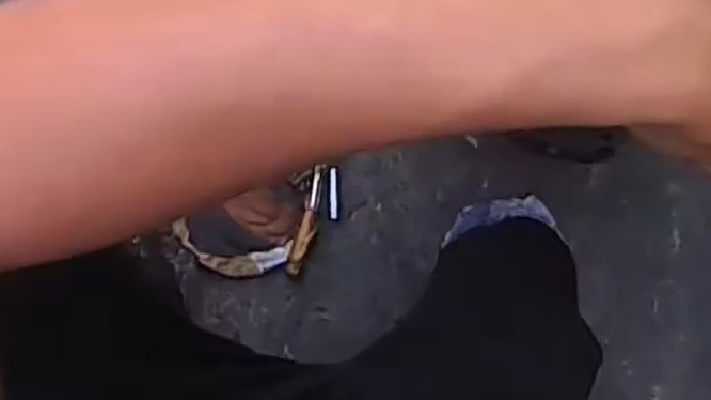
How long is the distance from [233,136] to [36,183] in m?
0.053

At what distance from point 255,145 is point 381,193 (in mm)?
720

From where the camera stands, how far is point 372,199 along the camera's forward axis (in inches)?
36.15

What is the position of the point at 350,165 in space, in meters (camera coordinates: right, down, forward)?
(-0.006, -0.044, 0.910)

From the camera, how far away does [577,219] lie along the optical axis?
96.5 centimetres

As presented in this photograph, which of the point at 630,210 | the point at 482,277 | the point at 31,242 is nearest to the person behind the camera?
the point at 31,242

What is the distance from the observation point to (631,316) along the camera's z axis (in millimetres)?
974

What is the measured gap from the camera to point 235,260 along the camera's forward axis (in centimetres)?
86.6

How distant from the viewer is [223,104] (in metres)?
0.199

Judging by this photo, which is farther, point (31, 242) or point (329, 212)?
point (329, 212)

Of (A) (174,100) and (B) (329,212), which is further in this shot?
(B) (329,212)

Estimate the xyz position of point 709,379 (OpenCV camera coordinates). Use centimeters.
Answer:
(46.4, 23.5, 94.5)

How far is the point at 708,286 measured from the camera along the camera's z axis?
0.950 m

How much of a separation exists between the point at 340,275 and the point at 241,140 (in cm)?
70.3

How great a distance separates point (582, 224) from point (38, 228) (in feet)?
2.853

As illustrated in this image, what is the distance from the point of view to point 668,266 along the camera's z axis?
0.984 m

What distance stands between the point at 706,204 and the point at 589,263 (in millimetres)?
167

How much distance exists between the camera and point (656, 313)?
3.202 ft

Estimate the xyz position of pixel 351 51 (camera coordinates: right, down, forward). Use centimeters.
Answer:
(-0.1, -4.1, 20.2)

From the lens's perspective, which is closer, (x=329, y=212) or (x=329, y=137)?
(x=329, y=137)

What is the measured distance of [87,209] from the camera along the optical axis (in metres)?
0.195

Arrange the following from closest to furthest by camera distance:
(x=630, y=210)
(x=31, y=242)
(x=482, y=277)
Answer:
(x=31, y=242) → (x=482, y=277) → (x=630, y=210)

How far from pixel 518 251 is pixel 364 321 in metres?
0.222
